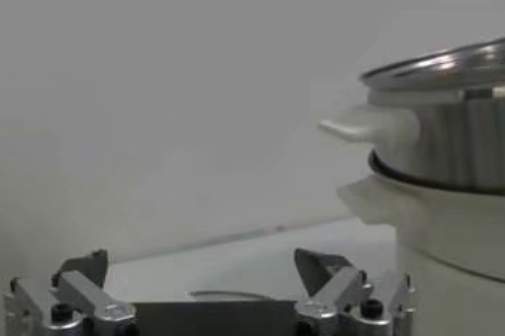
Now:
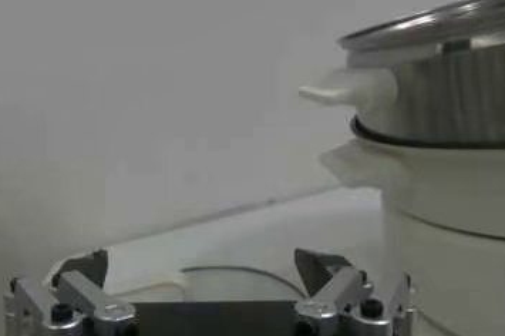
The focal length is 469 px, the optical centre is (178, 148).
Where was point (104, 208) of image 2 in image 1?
[114, 225]
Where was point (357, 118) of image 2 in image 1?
[376, 155]
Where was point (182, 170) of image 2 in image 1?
[194, 191]
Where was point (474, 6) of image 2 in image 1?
[494, 48]
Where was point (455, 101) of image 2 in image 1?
[477, 147]
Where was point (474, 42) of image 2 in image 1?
[496, 91]
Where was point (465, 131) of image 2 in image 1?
[486, 177]
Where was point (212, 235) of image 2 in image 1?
[221, 259]
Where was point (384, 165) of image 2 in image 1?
[402, 204]
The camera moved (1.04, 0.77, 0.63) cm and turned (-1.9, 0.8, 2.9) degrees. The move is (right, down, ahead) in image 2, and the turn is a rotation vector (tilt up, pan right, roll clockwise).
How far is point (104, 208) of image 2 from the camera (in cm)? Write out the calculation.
Match in image 1: (114, 225)
Lens distortion: small
Corrected for the turn = (114, 225) rotated by (1.9, -0.8, -2.9) degrees = (111, 213)
Disparity in x = 111 − 104 = 7 px, too small to triangulate
Depth ≈ 71.1 cm
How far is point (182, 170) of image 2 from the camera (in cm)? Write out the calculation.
Match in image 1: (194, 191)
Lens distortion: small
Corrected for the turn = (194, 191) rotated by (1.9, -0.8, -2.9) degrees = (189, 175)
Disparity in x = 189 − 182 = 7 px, too small to triangulate
Depth ≈ 69.3 cm
